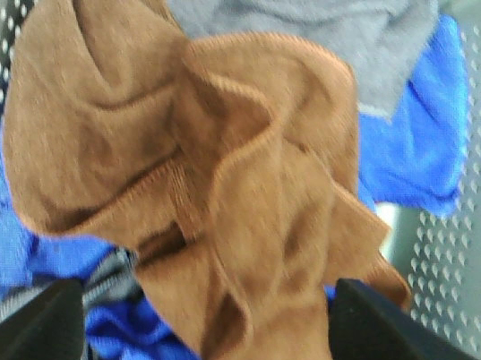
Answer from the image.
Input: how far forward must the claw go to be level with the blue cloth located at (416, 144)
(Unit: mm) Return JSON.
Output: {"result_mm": 158}
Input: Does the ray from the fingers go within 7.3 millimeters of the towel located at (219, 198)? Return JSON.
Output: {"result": false}
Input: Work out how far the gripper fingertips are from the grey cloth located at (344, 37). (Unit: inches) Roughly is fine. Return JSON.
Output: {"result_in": 8}
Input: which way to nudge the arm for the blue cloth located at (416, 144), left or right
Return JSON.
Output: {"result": "right"}
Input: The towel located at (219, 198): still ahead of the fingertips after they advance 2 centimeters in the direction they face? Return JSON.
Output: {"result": true}
